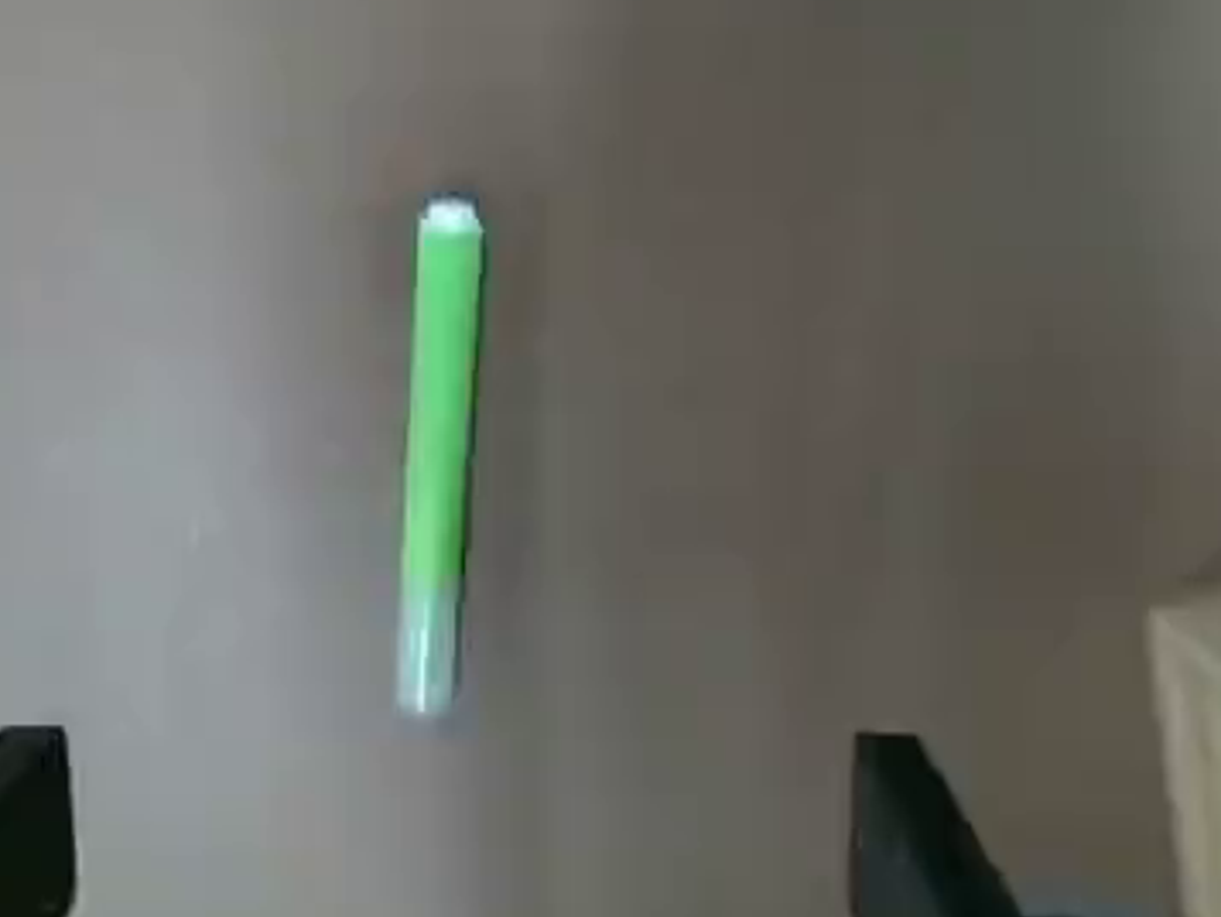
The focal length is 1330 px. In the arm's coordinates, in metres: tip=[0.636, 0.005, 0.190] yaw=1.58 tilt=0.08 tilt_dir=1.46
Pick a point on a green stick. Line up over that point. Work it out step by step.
Green stick: at (439, 453)
Where the gripper would land: (463, 421)
Error right in the picture: about -0.006 m
Error up in the picture: about -0.008 m
Picture right, in the arm's axes = (cos(yaw), sin(yaw)) = (cos(1.58), sin(1.58)) = (-0.009, 1.000)
Picture up, in the arm's axes = (-sin(yaw), cos(yaw)) = (-1.000, -0.009)
Move = error right * picture right + error up * picture up = -0.006 * (-0.009, 1.000) + (-0.008) * (-1.000, -0.009) = (0.008, -0.006) m
Goal = tip + move = (0.636, 0.005) + (0.008, -0.006) = (0.644, -0.001) m
Length of the move = sqrt(0.008^2 + (-0.006)^2) = 0.010 m
Lined up before the move (within 0.02 m)? 0.010 < 0.02, so yes
